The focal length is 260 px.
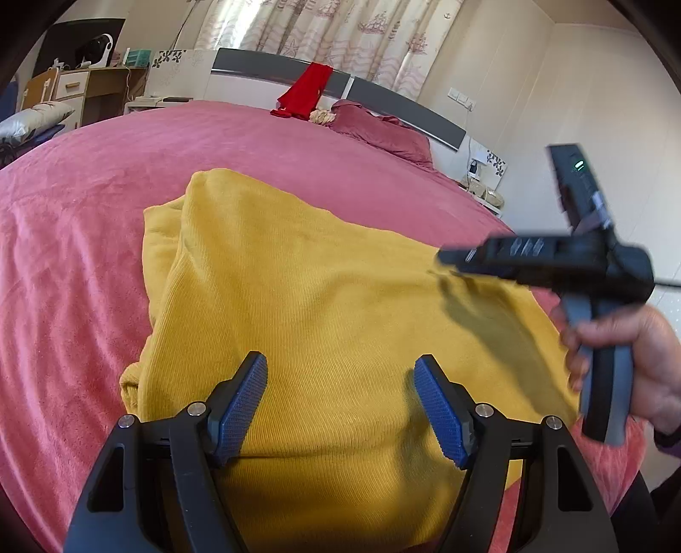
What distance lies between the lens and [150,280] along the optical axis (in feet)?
0.374

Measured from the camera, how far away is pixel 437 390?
87 millimetres

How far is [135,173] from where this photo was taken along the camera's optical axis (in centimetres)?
19.4

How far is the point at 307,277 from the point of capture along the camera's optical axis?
0.493ft

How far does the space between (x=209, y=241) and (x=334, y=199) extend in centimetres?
19.0

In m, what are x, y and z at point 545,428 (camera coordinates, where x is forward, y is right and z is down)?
(0.057, 0.065, 0.044)

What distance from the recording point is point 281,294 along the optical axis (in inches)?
5.40

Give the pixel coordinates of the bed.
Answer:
[85, 264]

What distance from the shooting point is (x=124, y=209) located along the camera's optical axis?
0.149 meters

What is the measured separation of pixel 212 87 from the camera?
3.907 ft

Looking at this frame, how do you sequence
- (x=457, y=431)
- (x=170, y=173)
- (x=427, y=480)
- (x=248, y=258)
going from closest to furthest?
(x=457, y=431), (x=427, y=480), (x=248, y=258), (x=170, y=173)

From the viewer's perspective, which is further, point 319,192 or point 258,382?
point 319,192

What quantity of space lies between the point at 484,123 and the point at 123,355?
234.1 cm

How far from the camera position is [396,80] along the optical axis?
1.320m

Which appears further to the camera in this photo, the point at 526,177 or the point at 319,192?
the point at 526,177

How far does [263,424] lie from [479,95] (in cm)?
229.9

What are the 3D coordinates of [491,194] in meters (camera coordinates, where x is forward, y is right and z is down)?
(1.767, 1.184, -0.754)

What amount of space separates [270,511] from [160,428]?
0.050 m

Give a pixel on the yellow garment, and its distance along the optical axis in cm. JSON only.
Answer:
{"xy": [324, 298], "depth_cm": 14.5}
